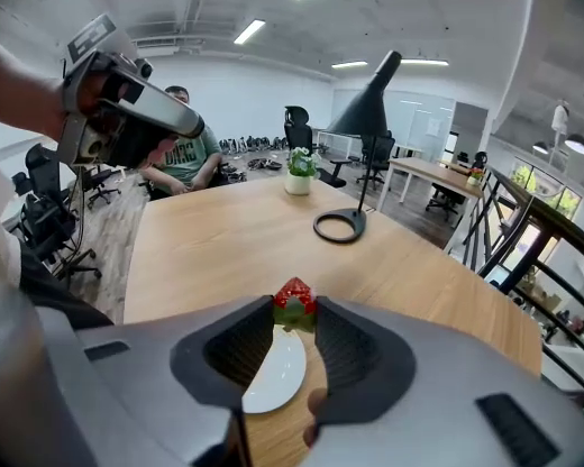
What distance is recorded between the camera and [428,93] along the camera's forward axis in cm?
277.2

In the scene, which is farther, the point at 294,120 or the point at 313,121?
the point at 313,121

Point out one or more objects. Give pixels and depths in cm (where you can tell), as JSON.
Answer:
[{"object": "plate", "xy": [272, 374]}, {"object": "red strawberry", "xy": [293, 291], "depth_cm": 11.8}]

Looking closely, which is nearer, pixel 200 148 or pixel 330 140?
pixel 200 148

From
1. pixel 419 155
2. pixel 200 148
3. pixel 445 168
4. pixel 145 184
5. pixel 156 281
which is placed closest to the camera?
pixel 156 281

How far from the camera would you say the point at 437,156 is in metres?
3.355

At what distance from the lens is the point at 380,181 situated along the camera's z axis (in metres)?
2.936

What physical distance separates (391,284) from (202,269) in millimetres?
427

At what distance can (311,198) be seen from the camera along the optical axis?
2.194 ft

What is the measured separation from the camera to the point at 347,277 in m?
0.365

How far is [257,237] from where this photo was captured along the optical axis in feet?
1.511

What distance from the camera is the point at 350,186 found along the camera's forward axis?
2.870m

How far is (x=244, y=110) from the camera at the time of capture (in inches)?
165.28

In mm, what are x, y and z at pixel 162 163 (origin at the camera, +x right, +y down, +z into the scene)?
(-886, -455, 926)

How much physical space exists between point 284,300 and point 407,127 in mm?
5612

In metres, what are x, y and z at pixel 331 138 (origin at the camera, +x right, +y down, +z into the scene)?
(1.278, -3.034, 4.827)

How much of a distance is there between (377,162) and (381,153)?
0.817 ft

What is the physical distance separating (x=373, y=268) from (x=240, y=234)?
1.183ft
